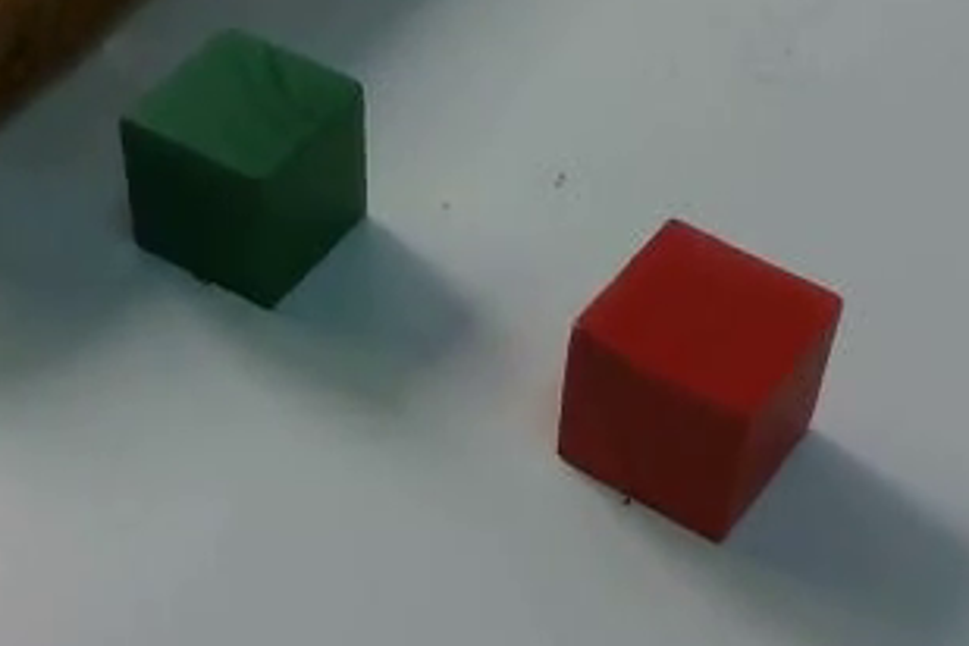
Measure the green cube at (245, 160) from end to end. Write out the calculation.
Physical size ≈ 6.9 cm
Opposite edges: (194, 275), (293, 55)
Size in pixels = √((293 − 194)² + (275 − 55)²) = 241 px
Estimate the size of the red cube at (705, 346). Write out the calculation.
Physical size ≈ 6.9 cm
Opposite edges: (630, 497), (751, 256)
Size in pixels = √((751 − 630)² + (497 − 256)²) = 270 px
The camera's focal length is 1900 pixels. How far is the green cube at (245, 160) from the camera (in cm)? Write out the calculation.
Depth = focal length × physical size / size in pixels = 1900 × 6.9 / 241 = 54.4 cm
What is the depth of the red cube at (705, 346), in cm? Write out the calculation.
Depth = focal length × physical size / size in pixels = 1900 × 6.9 / 270 = 48.6 cm
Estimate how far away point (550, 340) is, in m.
0.538
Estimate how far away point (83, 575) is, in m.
0.488
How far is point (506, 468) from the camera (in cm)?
50.8
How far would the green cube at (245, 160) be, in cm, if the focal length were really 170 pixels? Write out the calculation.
Depth = focal length × physical size / size in pixels = 170 × 6.9 / 241 = 4.9 cm
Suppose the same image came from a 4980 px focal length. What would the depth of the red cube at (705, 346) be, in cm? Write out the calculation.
Depth = focal length × physical size / size in pixels = 4980 × 6.9 / 270 = 127.3 cm
